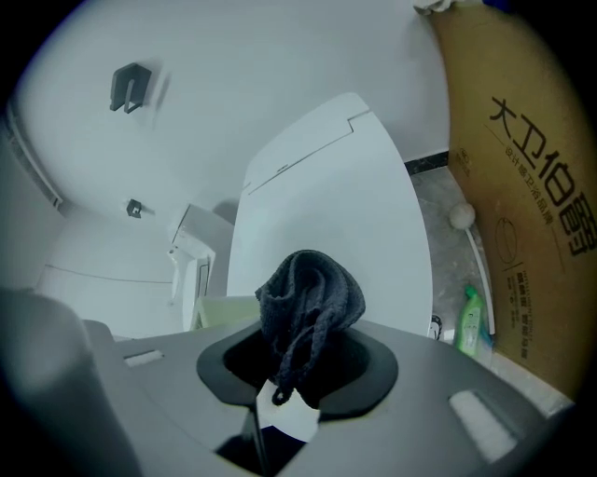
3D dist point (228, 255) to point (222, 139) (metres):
0.610
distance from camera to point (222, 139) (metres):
0.459
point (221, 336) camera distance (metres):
0.061
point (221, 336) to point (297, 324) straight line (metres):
0.043
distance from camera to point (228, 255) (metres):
0.783
